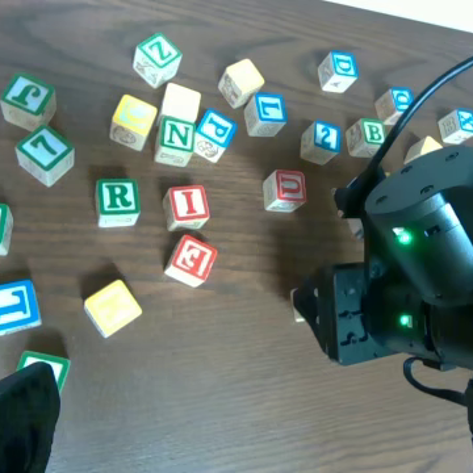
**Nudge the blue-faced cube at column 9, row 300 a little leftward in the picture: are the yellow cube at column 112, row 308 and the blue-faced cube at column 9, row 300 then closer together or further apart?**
further apart

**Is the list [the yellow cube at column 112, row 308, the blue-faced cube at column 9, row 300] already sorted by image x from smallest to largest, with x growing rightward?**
no

